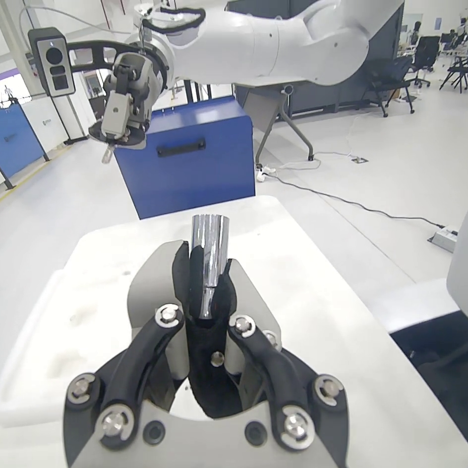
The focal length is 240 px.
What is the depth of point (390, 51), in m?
3.08
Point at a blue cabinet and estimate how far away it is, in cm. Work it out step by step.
Location: (188, 158)
Edges: (120, 171), (252, 142)
Size in the image = sqrt((252 - 120)^2 + (171 - 142)^2) = 135 px
True size: about 40.1 cm
Depth = focal length * true size / size in the image = 240 * 40.1 / 135 = 71.3 cm
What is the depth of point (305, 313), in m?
0.38
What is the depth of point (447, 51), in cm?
435.4
